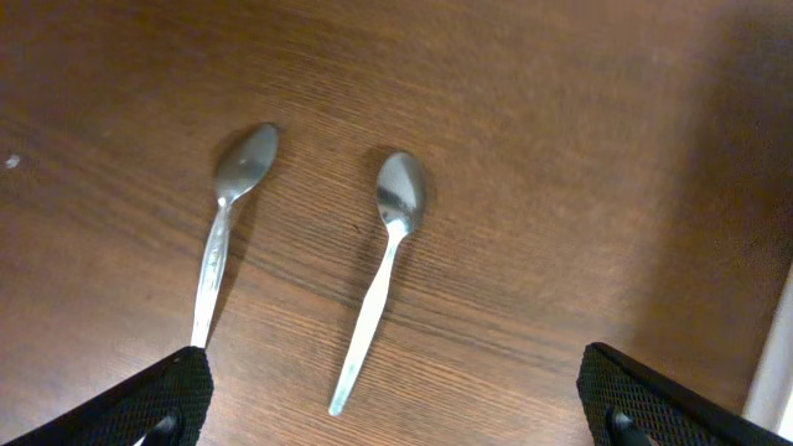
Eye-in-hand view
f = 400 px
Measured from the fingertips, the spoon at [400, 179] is one hundred twenty-two millimetres away.
